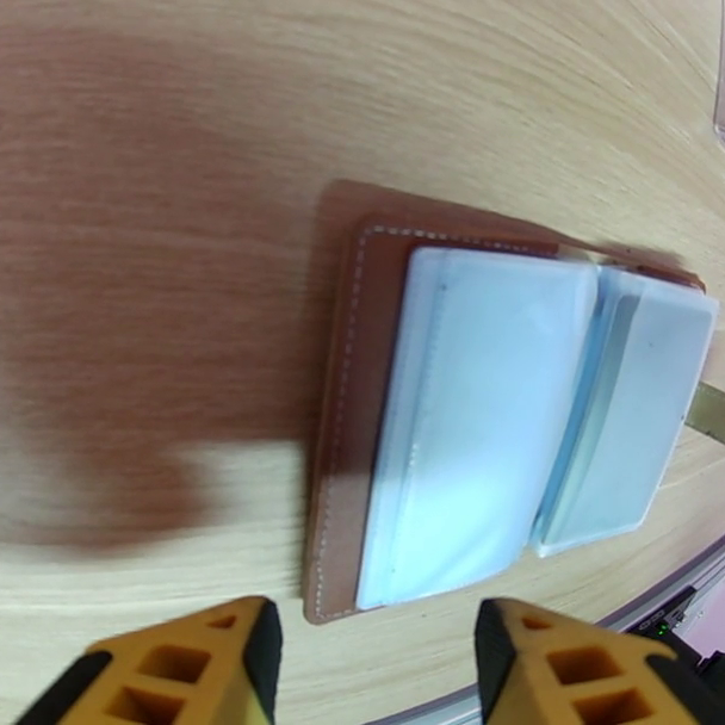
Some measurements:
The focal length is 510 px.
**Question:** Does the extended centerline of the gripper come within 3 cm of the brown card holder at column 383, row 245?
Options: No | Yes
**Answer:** No

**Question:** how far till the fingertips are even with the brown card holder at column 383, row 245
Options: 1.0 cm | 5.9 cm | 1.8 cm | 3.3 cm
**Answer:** 3.3 cm

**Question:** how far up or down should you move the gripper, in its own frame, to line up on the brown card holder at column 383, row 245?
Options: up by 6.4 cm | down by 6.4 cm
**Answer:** up by 6.4 cm

